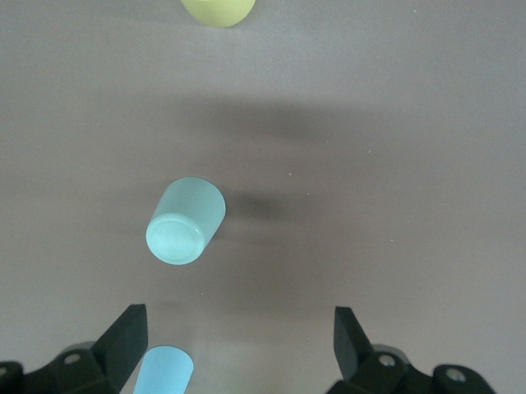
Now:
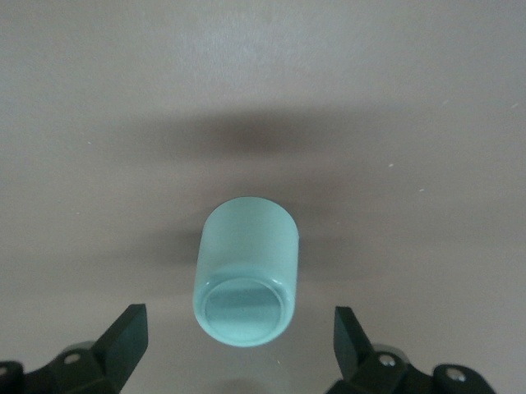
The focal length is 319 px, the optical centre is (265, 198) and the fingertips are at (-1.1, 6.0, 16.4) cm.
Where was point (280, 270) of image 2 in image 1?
[200, 225]
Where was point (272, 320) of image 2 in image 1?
[189, 251]
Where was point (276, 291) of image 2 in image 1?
[195, 236]
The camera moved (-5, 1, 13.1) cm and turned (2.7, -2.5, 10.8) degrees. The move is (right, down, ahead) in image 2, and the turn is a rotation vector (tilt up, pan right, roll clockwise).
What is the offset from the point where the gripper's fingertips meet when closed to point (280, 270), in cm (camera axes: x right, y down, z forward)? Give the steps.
Same point in image 1: (200, 225)
Lens distortion: small
Without the rotation = (200, 225) rotated by (-2.7, 2.5, -10.8) degrees = (222, 250)
Shift in x = 222 − 280 = -58 px
Pixels from centre = 222 − 265 = -43 px
Depth = (focal length × move right − pixels from centre × move ahead) / shift = (319 × (-5) − (-43) × 13.1) / (-58) = (-1595 − (-563.3)) / (-58) = -1031.7 / (-58) = 17.8 cm
Right of the camera = (x − centre x) × depth / focal length = (280 − 265) × 17.8 / 319 = 0.8 cm
Down from the camera = (y − centre y) × depth / focal length = (270 − 198) × 17.8 / 319 = 4.0 cm
From the fingertips = (right, down, depth) − fingertips = (0.8, 4.0, 17.8) − (-1.1, 6.0, 16.4) = (1.9, -2.0, 1.4) cm
Between the fingers? no
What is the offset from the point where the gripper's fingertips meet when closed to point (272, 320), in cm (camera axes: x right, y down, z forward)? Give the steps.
Same point in image 1: (189, 251)
Lens distortion: small
Without the rotation = (189, 251) rotated by (-2.7, 2.5, -10.8) degrees = (215, 278)
Shift in x = 215 − 272 = -57 px
Pixels from centre = 215 − 265 = -50 px
Depth = (focal length × move right − pixels from centre × move ahead) / shift = (319 × (-5) − (-50) × 13.1) / (-57) = (-1595 − (-655)) / (-57) = -940 / (-57) = 16.5 cm
Right of the camera = (x − centre x) × depth / focal length = (272 − 265) × 16.5 / 319 = 0.4 cm
Down from the camera = (y − centre y) × depth / focal length = (320 − 198) × 16.5 / 319 = 6.3 cm
From the fingertips = (right, down, depth) − fingertips = (0.4, 6.3, 16.5) − (-1.1, 6.0, 16.4) = (1.5, 0.3, 0.1) cm
Between the fingers? yes
